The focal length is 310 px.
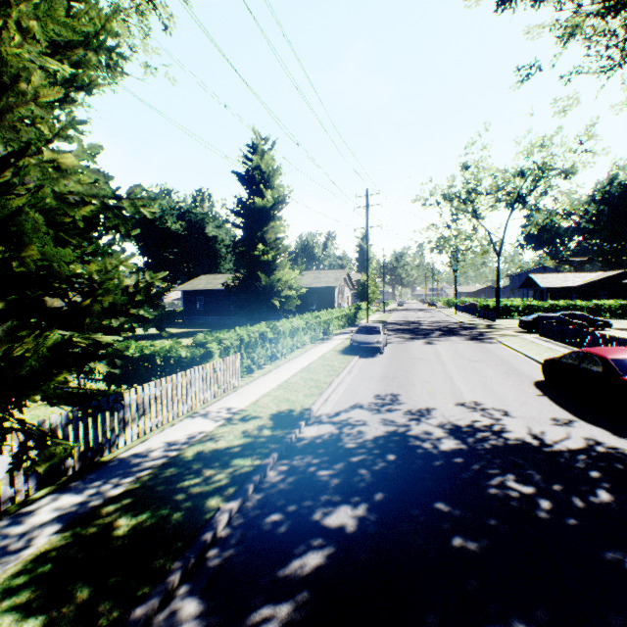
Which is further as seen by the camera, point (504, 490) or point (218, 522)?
point (504, 490)

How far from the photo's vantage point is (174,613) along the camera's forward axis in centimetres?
341

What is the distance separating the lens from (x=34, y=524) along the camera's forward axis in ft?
15.2

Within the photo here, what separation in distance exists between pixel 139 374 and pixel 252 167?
26309 millimetres

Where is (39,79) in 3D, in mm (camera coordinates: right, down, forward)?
(-3801, -3243, 4352)

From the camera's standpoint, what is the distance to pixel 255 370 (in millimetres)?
14609

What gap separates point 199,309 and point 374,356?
28.9 m

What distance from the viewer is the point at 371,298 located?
49562mm

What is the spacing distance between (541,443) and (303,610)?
21.2 feet

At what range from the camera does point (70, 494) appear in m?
5.35

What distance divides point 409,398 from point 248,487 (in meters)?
6.57

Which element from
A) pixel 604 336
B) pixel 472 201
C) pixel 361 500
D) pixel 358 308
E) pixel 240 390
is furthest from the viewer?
pixel 472 201

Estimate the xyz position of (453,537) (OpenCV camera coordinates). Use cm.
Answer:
(196, 314, 440)

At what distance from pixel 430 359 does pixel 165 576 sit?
1529cm

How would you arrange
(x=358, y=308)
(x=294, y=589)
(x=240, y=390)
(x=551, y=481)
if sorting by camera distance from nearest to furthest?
(x=294, y=589) → (x=551, y=481) → (x=240, y=390) → (x=358, y=308)

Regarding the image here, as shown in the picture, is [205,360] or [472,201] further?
[472,201]

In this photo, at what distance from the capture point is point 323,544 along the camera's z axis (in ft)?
14.2

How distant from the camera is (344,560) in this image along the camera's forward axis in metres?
4.05

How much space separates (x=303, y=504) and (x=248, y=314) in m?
27.7

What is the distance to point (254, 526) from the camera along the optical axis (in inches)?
185

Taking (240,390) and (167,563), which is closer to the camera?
(167,563)

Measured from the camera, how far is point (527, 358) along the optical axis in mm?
16750

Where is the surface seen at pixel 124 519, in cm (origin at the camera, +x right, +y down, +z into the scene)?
(-283, 310, 471)
